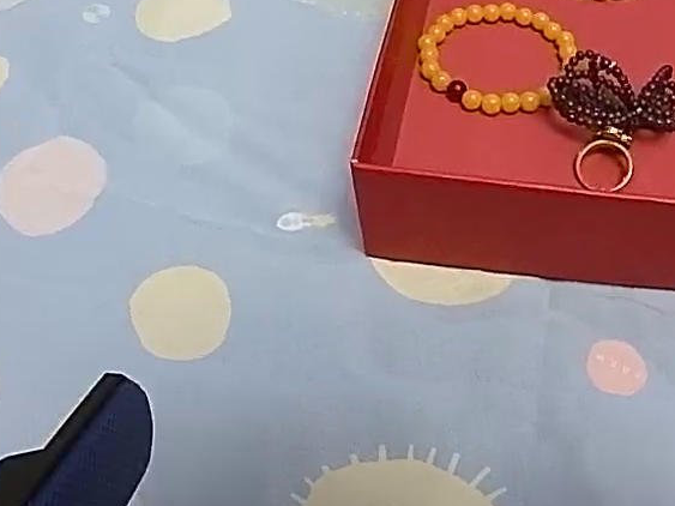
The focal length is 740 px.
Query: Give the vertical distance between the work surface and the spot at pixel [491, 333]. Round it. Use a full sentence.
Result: Measured up from the work surface, the spot at pixel [491, 333] is at 0 inches.
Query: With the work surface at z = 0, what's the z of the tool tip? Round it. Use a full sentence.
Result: The tool tip's height over the work surface is 3 inches.
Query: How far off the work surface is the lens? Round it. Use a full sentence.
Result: The camera is 8 inches above the work surface.
